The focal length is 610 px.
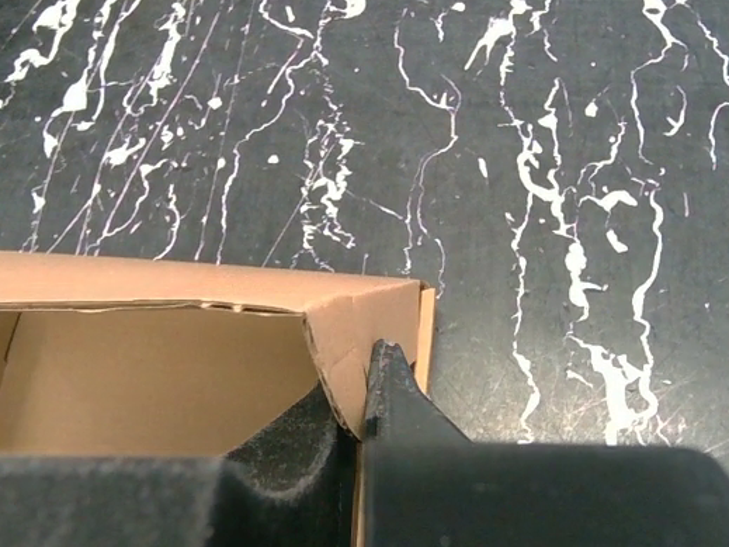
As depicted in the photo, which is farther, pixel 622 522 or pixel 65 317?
pixel 65 317

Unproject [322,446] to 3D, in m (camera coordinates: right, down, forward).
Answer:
(-0.006, 0.023, 0.082)

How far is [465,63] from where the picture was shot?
305 millimetres

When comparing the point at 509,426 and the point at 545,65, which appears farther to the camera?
the point at 545,65

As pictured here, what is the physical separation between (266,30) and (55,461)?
33.2 cm

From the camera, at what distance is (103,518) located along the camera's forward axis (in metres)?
0.031

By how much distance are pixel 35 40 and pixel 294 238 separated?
0.203 m

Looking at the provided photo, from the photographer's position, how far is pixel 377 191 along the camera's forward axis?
0.289 meters

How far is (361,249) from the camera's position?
281 millimetres

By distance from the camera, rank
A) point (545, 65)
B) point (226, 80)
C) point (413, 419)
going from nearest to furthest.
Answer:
point (413, 419) → point (545, 65) → point (226, 80)

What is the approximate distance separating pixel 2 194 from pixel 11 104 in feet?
0.181

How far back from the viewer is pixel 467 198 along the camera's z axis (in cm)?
28.0

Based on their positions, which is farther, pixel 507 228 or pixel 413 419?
pixel 507 228

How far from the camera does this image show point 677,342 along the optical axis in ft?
0.799

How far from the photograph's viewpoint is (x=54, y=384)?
0.270m

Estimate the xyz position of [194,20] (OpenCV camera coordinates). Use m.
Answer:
(-0.093, -0.139, 0.342)

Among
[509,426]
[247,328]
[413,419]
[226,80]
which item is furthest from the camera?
[226,80]

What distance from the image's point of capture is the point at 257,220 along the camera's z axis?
0.294 metres

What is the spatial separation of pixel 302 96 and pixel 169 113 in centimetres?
7.1

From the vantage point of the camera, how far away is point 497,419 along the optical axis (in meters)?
0.246

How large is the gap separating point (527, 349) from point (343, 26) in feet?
0.639

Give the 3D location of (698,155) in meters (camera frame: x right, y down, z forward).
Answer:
(0.153, -0.054, 0.269)

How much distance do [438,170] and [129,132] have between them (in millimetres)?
163
